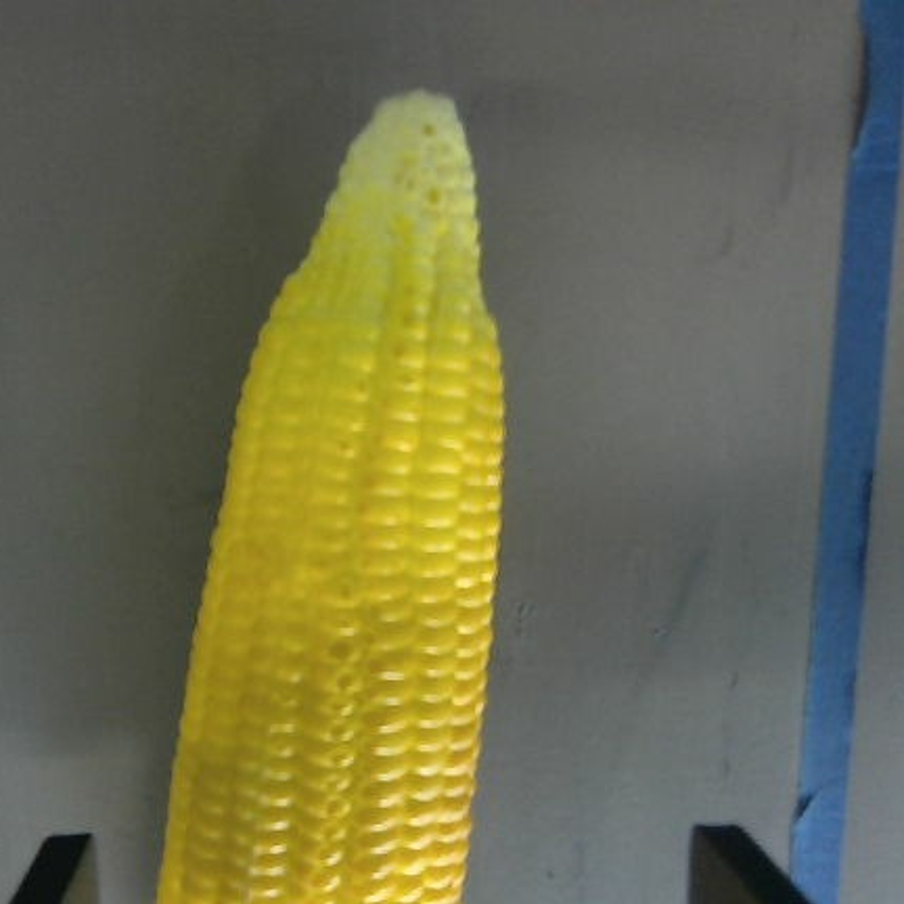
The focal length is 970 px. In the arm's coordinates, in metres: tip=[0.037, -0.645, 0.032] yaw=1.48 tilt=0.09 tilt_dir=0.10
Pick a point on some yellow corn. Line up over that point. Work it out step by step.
Yellow corn: pixel (325, 773)
Going straight down, the gripper lands at: (383, 853)
Offset right in the image ≈ -0.010 m
Offset up in the image ≈ 0.021 m
Image right, in the arm's axes = (cos(yaw), sin(yaw)) = (cos(1.48), sin(1.48)) = (0.091, 0.996)
Image up, in the arm's axes = (-sin(yaw), cos(yaw)) = (-0.996, 0.091)
Move = offset right * image right + offset up * image up = -0.010 * (0.091, 0.996) + 0.021 * (-0.996, 0.091) = (-0.022, -0.008) m
Goal = tip + move = (0.037, -0.645) + (-0.022, -0.008) = (0.015, -0.653) m
Distance to move = sqrt((-0.022)^2 + (-0.008)^2) = 0.023 m
Lined up before the move (within 0.02 m)? 0.023 >= 0.02, so no
